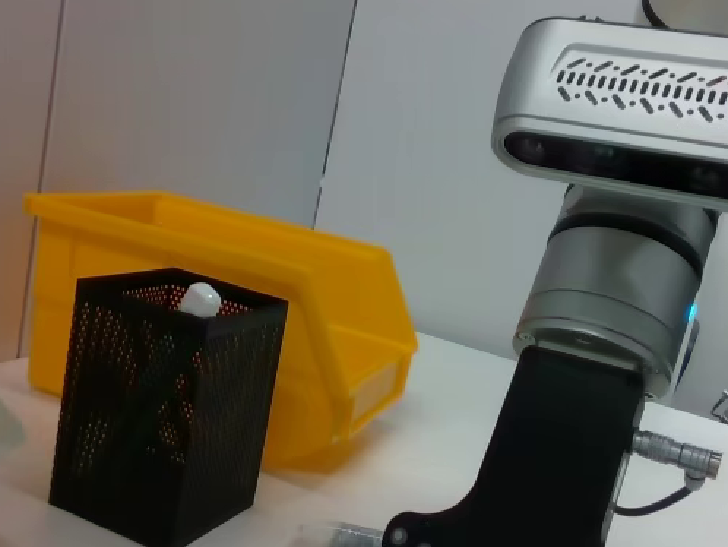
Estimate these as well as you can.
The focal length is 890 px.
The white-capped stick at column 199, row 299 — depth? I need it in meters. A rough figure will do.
0.38 meters.
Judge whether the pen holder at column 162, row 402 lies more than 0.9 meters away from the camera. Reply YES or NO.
NO.
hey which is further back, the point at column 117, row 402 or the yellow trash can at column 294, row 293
The yellow trash can at column 294, row 293.
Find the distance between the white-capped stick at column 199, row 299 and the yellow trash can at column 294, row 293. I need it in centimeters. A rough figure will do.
11 centimeters.
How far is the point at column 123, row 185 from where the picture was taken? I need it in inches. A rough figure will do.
26 inches.
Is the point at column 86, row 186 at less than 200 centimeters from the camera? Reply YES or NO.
YES.
